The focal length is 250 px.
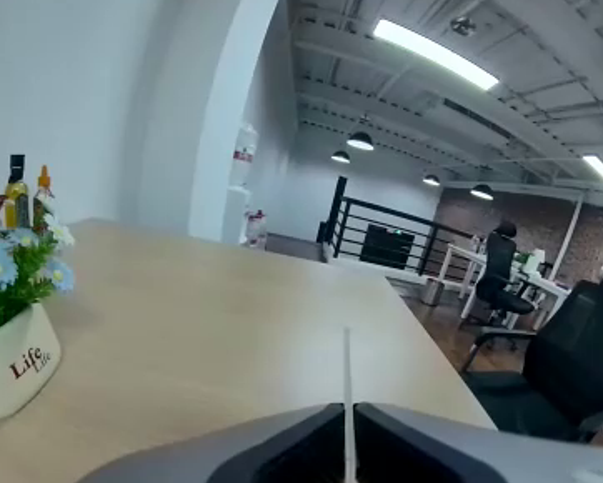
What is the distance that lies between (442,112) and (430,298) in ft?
8.619

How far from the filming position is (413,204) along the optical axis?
461.4 cm

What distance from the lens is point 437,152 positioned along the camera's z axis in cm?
446.5

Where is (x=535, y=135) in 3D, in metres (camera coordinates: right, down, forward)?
(3.173, -1.620, 2.550)

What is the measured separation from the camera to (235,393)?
0.232 metres

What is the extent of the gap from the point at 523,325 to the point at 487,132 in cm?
291.5

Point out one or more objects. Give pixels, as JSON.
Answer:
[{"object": "card stand", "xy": [350, 453]}]

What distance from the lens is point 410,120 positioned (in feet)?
12.577

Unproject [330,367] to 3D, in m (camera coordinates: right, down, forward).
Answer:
(0.036, 0.166, 0.303)

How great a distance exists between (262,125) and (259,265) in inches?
100.38

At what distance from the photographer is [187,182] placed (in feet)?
3.289

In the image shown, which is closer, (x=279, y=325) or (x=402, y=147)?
(x=279, y=325)

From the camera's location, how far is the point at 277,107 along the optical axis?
123.00 inches

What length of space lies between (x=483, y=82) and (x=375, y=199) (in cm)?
309.7

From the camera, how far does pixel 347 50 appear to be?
98.95 inches

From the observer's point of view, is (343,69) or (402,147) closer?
(343,69)

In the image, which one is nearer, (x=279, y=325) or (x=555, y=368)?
(x=279, y=325)

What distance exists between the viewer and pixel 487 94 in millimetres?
2452
